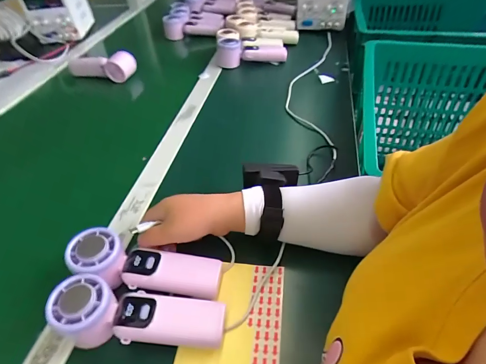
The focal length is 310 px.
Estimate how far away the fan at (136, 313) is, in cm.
29.5
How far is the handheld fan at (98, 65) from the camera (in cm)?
75.8
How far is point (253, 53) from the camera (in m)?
0.732
